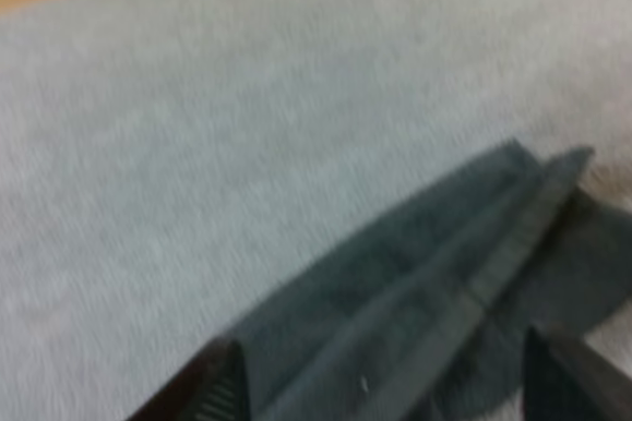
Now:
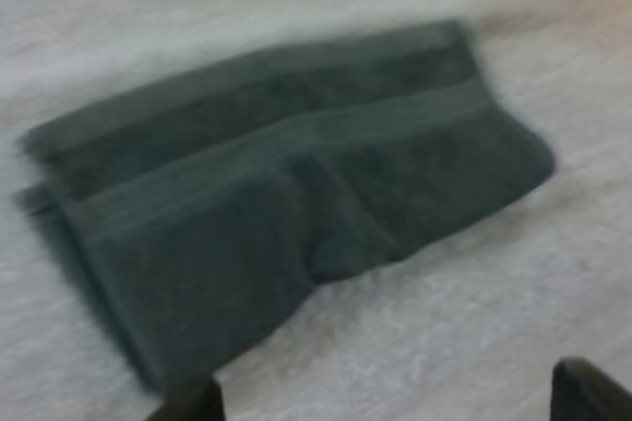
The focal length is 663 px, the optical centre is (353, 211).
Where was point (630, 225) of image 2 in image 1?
out of view
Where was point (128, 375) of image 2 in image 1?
out of view
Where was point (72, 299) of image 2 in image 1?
out of view
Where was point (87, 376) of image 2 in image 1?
out of view
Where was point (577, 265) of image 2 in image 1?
out of view
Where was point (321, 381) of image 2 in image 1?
out of view
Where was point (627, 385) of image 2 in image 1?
out of view
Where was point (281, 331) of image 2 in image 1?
out of view
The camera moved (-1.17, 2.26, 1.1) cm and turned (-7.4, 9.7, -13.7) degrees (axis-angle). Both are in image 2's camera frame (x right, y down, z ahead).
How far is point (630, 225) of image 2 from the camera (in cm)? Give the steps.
Same point in image 1: out of view, so can't triangulate
Depth by eye ≈ 47.5 cm
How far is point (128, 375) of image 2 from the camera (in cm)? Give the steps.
Same point in image 1: out of view, so can't triangulate
Depth by eye ≈ 29.7 cm
